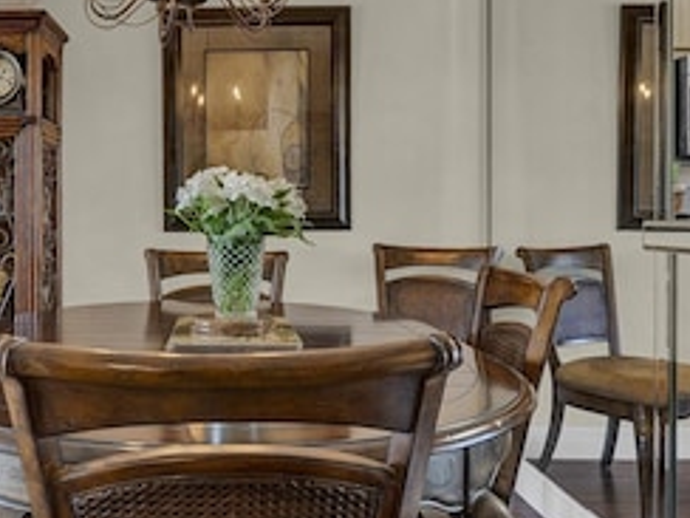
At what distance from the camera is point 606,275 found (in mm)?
2970

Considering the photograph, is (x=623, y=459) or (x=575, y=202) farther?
(x=575, y=202)

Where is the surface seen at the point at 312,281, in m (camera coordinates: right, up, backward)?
(-0.16, -0.09, -3.57)

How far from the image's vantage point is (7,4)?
3.00 meters

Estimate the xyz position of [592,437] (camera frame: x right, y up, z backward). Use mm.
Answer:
(744, -552, -2781)

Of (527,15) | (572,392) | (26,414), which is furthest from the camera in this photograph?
(527,15)

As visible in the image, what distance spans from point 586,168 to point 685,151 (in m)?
0.91

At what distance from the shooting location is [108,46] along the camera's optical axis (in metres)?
3.36

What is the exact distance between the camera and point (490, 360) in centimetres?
174

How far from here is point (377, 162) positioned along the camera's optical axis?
141 inches

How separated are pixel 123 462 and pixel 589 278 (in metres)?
2.41

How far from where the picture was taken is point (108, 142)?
3396 millimetres

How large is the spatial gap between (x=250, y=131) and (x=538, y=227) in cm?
120

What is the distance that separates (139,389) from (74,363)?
66 mm

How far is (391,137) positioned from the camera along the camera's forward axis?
3.57 m

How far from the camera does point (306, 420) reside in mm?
826

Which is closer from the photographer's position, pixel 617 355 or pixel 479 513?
pixel 479 513

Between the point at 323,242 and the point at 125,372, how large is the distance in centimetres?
282

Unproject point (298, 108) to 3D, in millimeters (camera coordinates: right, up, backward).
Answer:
(-217, 638, -3478)

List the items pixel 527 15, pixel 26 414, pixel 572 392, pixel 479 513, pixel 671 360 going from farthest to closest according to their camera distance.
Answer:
pixel 527 15, pixel 572 392, pixel 671 360, pixel 479 513, pixel 26 414

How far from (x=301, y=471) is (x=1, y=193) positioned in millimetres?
2492

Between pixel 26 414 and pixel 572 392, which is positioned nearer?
pixel 26 414

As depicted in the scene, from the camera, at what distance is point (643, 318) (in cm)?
264
